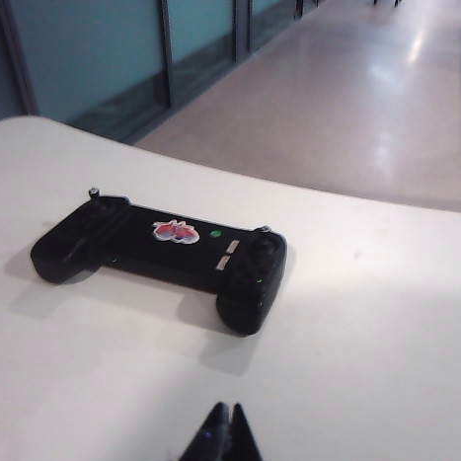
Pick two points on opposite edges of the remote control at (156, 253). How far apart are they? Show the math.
Real size ≈ 21.4 cm
Endpoints: (55, 226), (278, 287)
Size in pixels = √((278 − 55)² + (287 − 226)²) = 231 px
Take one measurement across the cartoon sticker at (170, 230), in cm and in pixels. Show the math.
Real size ≈ 4.3 cm
Endpoints: (154, 228), (197, 234)
Size in pixels = √((197 − 154)² + (234 − 228)²) = 43 px
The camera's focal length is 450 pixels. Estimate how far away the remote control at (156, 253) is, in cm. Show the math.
Depth = focal length × real size ÷ size in pixels = 450 × 21.4 ÷ 231 = 41.7 cm
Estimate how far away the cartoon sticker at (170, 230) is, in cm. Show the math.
Depth = focal length × real size ÷ size in pixels = 450 × 4.3 ÷ 43 = 45.0 cm
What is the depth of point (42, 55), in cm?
156.5
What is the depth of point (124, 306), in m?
0.401
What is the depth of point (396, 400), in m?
0.339
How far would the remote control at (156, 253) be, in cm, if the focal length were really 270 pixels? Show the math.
Depth = focal length × real size ÷ size in pixels = 270 × 21.4 ÷ 231 = 25.0 cm
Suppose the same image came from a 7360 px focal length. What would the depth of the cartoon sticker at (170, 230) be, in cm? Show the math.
Depth = focal length × real size ÷ size in pixels = 7360 × 4.3 ÷ 43 = 736.0 cm
